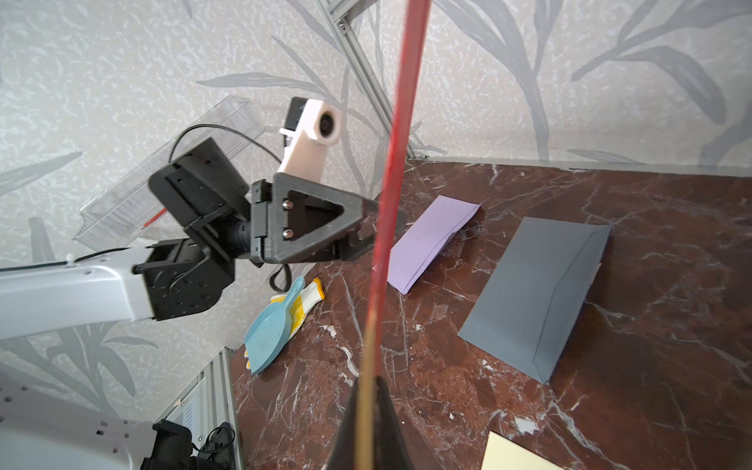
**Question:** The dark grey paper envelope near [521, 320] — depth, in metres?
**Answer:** About 0.342m.

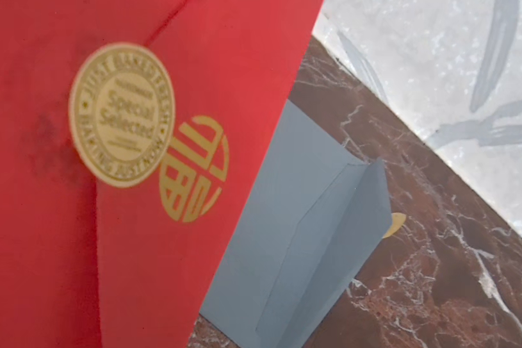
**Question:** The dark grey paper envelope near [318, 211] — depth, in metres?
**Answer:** About 0.355m.

